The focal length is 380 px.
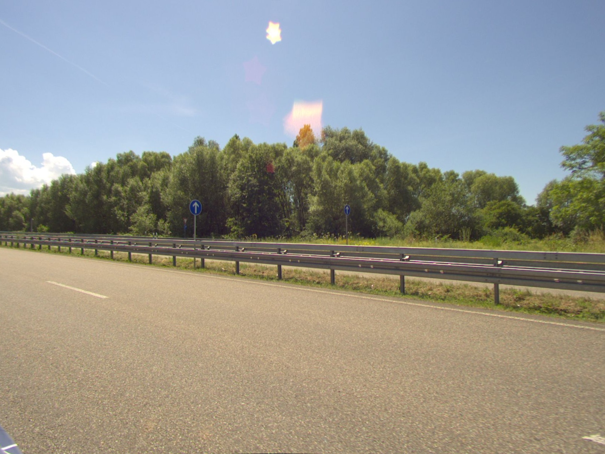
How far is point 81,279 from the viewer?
10543 millimetres

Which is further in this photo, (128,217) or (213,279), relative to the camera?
(128,217)

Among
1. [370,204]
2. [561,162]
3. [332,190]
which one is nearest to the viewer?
[561,162]

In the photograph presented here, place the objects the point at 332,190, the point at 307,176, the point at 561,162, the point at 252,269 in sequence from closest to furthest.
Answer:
the point at 252,269
the point at 561,162
the point at 332,190
the point at 307,176

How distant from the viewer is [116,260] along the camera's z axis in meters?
18.2

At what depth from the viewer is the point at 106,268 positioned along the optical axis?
13753mm

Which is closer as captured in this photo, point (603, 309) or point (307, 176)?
point (603, 309)

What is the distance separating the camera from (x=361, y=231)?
40.8 meters

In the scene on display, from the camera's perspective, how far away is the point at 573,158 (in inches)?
898

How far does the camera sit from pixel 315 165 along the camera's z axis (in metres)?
43.5

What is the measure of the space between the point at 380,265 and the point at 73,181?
221 feet

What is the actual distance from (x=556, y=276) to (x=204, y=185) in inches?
1956

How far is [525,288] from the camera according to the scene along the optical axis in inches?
338

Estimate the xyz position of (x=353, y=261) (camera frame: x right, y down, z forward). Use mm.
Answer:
(1263, 843, 9604)

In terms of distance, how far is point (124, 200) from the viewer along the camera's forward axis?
5849 centimetres

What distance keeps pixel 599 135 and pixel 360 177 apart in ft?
78.2

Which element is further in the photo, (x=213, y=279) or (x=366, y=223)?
(x=366, y=223)

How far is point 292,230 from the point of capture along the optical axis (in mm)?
61552

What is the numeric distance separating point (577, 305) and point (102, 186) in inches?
2541

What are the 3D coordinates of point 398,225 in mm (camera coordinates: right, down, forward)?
(10277, -137, 41256)

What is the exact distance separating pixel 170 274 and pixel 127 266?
3.80 m

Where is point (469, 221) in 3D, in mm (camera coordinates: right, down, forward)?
(18477, -557, 43273)

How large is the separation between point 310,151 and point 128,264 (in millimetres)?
41106
